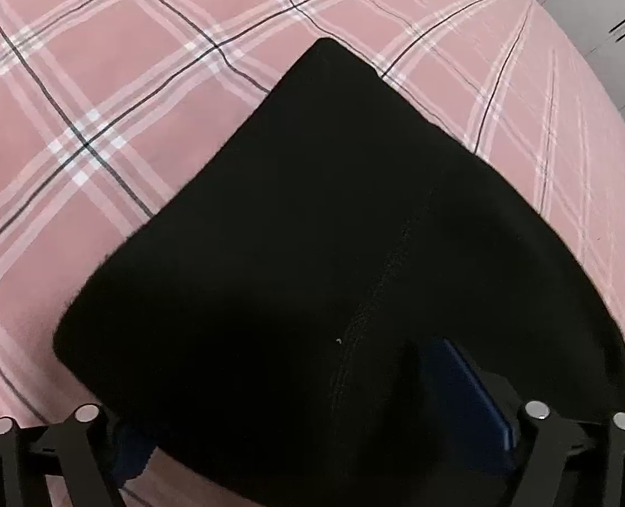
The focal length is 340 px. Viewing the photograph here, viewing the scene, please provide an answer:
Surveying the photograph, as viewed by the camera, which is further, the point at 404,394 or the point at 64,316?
the point at 404,394

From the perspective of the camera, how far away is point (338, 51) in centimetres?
16.7

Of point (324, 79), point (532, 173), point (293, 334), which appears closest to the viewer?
point (293, 334)

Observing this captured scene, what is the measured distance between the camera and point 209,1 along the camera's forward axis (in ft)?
0.46

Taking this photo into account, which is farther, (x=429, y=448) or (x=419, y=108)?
(x=419, y=108)

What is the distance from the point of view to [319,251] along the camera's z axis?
12.4cm

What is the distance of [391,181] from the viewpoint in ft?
0.49

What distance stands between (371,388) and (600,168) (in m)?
0.47

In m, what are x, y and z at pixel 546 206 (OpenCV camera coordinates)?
(0.179, -0.036, 0.218)

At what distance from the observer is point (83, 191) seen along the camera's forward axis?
0.10m

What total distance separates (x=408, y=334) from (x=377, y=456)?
4.9cm

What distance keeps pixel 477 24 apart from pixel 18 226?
1.386 feet

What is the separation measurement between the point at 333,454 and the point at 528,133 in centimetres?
28.2

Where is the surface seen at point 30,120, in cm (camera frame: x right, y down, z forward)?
(-10.5, -5.0, 8.9)

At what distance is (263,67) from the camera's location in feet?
0.47

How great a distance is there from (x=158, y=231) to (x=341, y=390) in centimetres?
8.2

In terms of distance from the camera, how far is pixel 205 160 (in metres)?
0.12

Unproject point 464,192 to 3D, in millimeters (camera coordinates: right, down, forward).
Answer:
(78, -31, 164)

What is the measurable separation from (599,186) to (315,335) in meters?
0.43

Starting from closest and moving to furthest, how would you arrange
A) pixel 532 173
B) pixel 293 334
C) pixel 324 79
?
pixel 293 334
pixel 324 79
pixel 532 173

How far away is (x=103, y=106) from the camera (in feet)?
0.34

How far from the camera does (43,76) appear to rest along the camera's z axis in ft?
0.31

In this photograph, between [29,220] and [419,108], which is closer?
[29,220]
